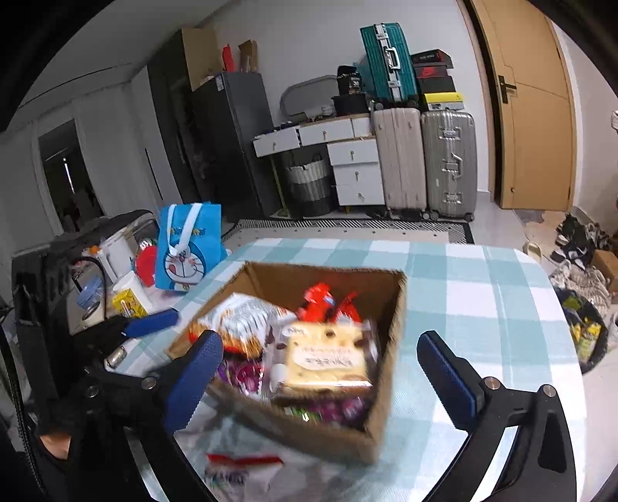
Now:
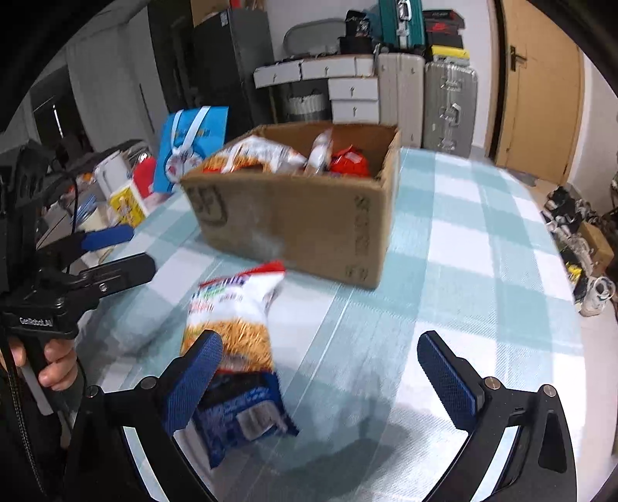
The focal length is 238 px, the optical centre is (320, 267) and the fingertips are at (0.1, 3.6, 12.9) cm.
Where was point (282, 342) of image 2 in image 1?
out of view
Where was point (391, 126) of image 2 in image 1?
[397, 272]
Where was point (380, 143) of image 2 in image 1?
[385, 289]
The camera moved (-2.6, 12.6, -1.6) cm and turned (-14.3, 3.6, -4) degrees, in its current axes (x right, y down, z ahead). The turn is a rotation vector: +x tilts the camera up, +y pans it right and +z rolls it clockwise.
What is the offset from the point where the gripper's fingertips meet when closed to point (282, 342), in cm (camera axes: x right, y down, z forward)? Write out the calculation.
Same point in image 1: out of view, so can't triangulate
Estimated depth ≈ 19.8 cm
Right of the camera ≈ -3.3 cm
Down from the camera ≈ 6.6 cm
Offset = (right, down, depth) − fingertips = (-3.3, 6.6, 19.8) − (0.1, 3.6, 12.9) = (-3.4, 3.0, 6.9) cm
Would closing now pinch that exact spot? no
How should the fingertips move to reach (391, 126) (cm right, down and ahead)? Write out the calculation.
Same point in image 1: (397, 272)
Lens distortion: too large to triangulate
Estimated depth ≈ 24.4 cm
Right of the camera ≈ 8.7 cm
Down from the camera ≈ -17.1 cm
Offset = (right, down, depth) − fingertips = (8.7, -17.1, 24.4) − (0.1, 3.6, 12.9) = (8.6, -20.7, 11.5) cm
Would closing now pinch that exact spot? no
